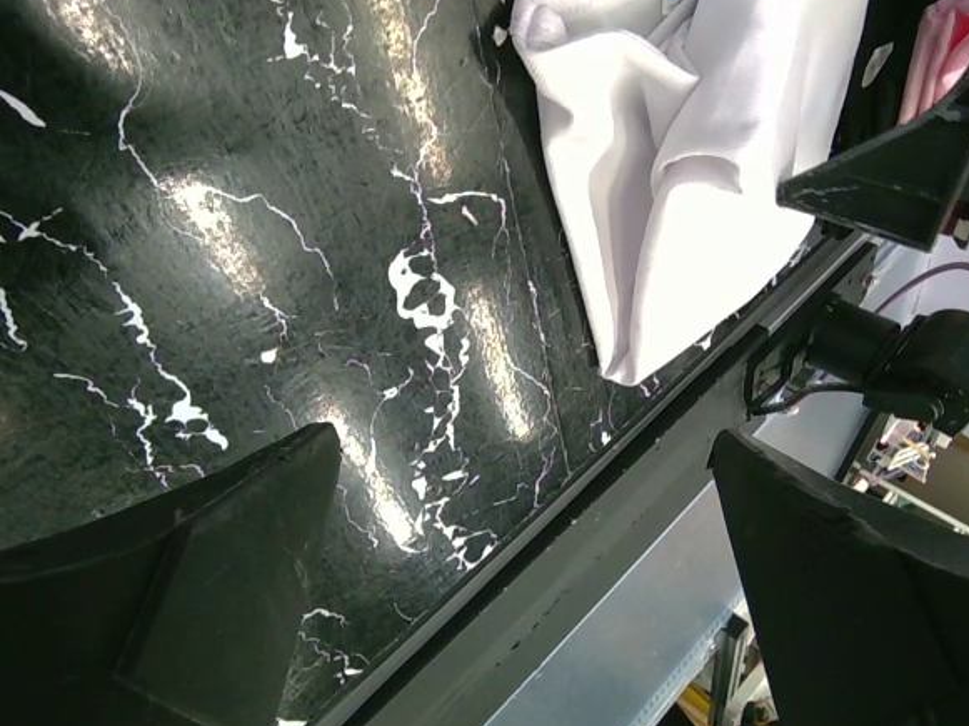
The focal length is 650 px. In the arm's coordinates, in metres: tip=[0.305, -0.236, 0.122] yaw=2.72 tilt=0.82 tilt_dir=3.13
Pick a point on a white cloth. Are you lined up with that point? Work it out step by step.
White cloth: pixel (684, 100)
Going straight down, the gripper lands at: (299, 281)
Error right in the image ~ 0.143 m
Error up in the image ~ 0.045 m
Image right, in the arm's axes = (cos(yaw), sin(yaw)) = (cos(2.72), sin(2.72)) = (-0.912, 0.409)
Image up, in the arm's axes = (-sin(yaw), cos(yaw)) = (-0.409, -0.912)
Move = error right * image right + error up * image up = 0.143 * (-0.912, 0.409) + 0.045 * (-0.409, -0.912) = (-0.149, 0.017) m
Goal = tip + move = (0.305, -0.236) + (-0.149, 0.017) = (0.156, -0.219) m
Distance to move = sqrt((-0.149)**2 + 0.017**2) = 0.150 m
Lined up (within 0.02 m)? 0.150 >= 0.02, so no
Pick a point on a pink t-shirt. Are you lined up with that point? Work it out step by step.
Pink t-shirt: pixel (961, 25)
Going straight down, the gripper lands at: (299, 281)
Error right in the image ~ 0.407 m
Error up in the image ~ 0.055 m
Image right, in the arm's axes = (cos(yaw), sin(yaw)) = (cos(2.72), sin(2.72)) = (-0.912, 0.409)
Image up, in the arm's axes = (-sin(yaw), cos(yaw)) = (-0.409, -0.912)
Move = error right * image right + error up * image up = 0.407 * (-0.912, 0.409) + 0.055 * (-0.409, -0.912) = (-0.394, 0.116) m
Goal = tip + move = (0.305, -0.236) + (-0.394, 0.116) = (-0.089, -0.120) m
Distance to move = sqrt((-0.394)**2 + 0.116**2) = 0.411 m
Lined up (within 0.02 m)? 0.411 >= 0.02, so no
